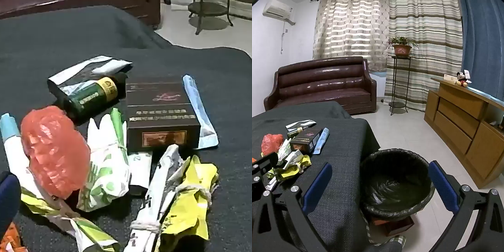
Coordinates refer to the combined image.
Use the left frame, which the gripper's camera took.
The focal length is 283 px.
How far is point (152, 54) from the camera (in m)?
0.335
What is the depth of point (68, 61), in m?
0.328
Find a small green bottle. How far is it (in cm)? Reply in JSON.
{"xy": [94, 95], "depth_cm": 23.6}
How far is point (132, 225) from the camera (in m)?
0.149
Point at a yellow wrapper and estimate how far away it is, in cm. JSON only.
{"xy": [190, 198], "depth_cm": 15.6}
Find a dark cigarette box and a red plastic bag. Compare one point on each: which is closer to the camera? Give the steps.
Dark cigarette box: pixel (162, 116), depth ≈ 20.0 cm
Red plastic bag: pixel (55, 153), depth ≈ 14.5 cm
Comparison: 14.5 < 20.0
Answer: red plastic bag
